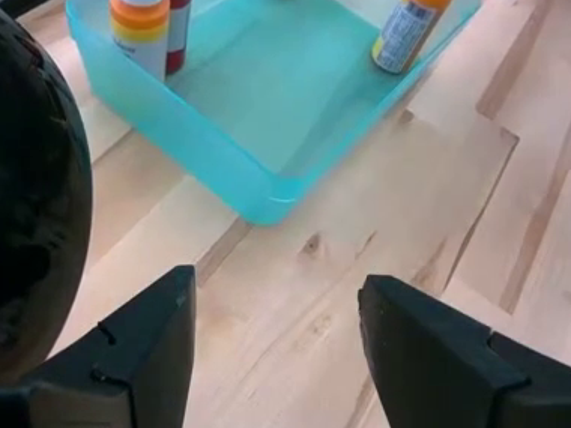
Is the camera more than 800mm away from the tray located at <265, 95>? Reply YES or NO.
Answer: NO
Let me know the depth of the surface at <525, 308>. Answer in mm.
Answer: ~327mm
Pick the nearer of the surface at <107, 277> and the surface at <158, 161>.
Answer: the surface at <107, 277>
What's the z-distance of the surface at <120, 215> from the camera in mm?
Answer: ~285mm
